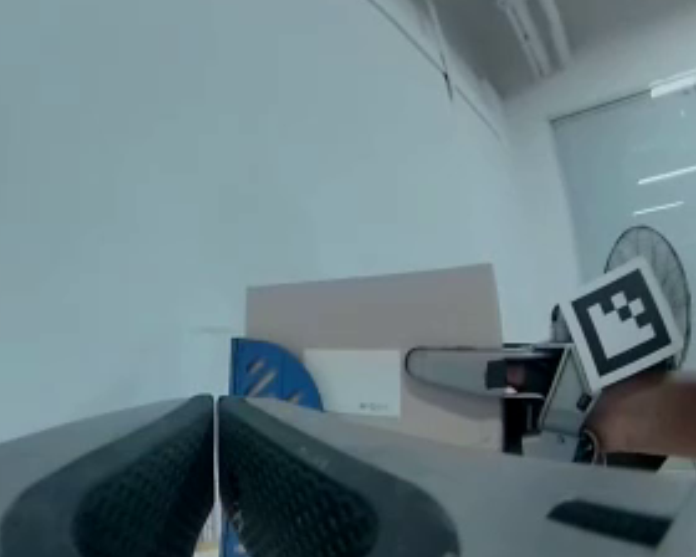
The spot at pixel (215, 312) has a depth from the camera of 541 millimetres.
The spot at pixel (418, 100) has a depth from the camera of 1338 millimetres.
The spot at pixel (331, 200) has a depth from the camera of 813 millimetres.
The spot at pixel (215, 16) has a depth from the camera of 575 millimetres.
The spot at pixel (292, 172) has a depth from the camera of 713 millimetres.
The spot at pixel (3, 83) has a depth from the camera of 279 millimetres.
